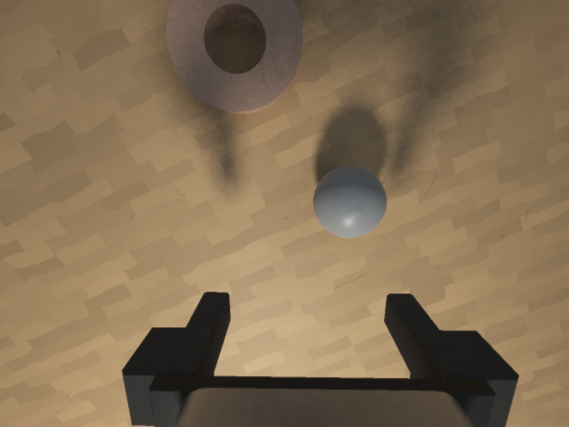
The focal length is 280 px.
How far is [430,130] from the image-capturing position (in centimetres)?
18.0

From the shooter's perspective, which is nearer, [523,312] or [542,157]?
[542,157]

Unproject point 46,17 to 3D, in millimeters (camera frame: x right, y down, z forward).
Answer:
(-132, -109, 158)

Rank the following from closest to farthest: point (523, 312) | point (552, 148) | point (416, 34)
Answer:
1. point (416, 34)
2. point (552, 148)
3. point (523, 312)

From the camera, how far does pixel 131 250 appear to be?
19.8 cm

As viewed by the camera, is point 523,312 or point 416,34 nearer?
point 416,34

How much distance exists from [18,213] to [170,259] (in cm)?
10.2

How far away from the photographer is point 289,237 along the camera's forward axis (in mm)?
198

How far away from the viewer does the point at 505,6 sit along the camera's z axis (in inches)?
6.38

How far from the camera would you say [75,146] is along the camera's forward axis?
0.582 feet

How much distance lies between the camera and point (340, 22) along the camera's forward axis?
162mm

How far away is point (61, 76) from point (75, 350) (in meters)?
0.197

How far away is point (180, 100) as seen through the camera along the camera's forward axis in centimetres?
17.1

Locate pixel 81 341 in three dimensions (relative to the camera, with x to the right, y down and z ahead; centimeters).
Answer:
(-15.6, 9.8, 21.8)

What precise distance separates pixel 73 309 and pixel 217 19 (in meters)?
0.220

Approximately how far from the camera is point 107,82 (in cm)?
16.8

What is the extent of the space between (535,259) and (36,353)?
38.3cm
